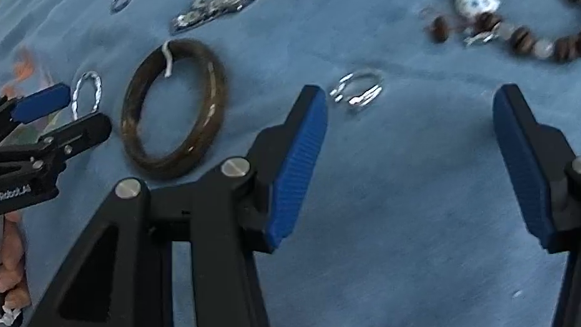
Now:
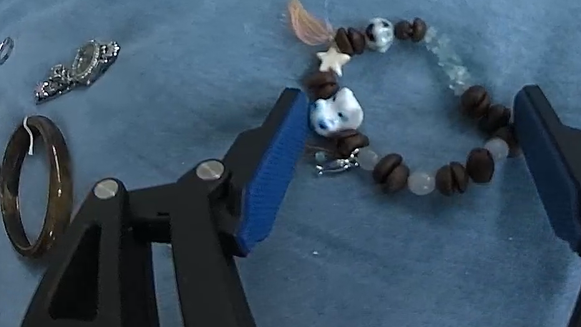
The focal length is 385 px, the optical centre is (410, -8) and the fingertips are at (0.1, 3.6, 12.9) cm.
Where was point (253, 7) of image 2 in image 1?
out of view
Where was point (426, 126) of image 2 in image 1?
[545, 8]
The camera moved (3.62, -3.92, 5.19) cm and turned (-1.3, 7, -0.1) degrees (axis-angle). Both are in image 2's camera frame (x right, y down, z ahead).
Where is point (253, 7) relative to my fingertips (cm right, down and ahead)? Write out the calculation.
Match in image 1: out of view, so can't triangulate
Depth: about 14.4 cm
Right of the camera: about -6.3 cm
Down from the camera: about 0.6 cm
From the fingertips = (right, down, depth) - fingertips = (-6.3, 0.6, 14.4) - (0.1, 3.6, 12.9) = (-6.4, -3.0, 1.5) cm
Between the fingers? no
